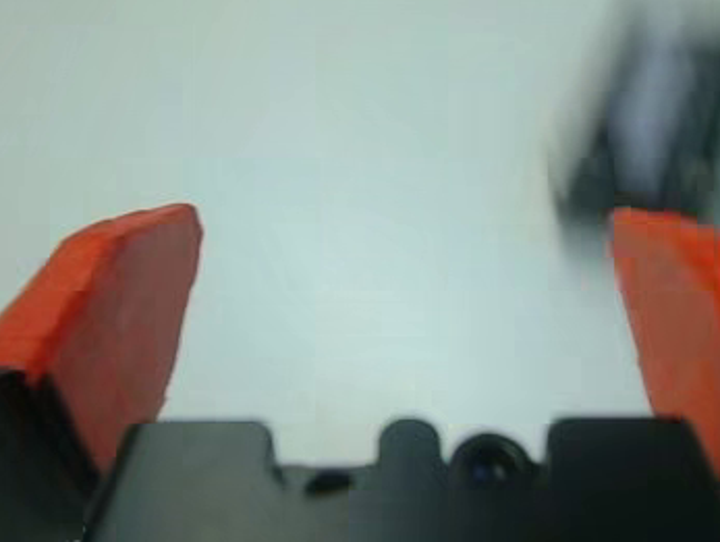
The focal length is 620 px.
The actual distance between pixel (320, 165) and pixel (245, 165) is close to 34 mm.
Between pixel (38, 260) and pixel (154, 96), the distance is 103 mm.
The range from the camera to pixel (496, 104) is 271 mm.
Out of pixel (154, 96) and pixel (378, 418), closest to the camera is pixel (378, 418).
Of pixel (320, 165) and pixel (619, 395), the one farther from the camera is pixel (320, 165).
